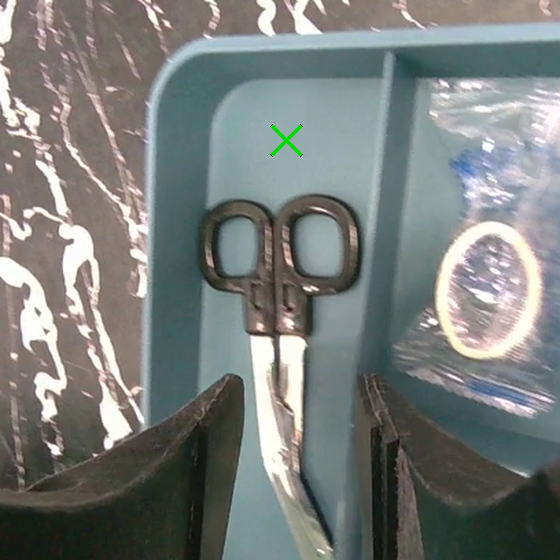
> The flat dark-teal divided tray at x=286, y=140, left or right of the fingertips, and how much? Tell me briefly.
Looks like 4 mm to the left.
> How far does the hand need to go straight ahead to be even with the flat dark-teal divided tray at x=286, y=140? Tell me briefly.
81 mm ahead.
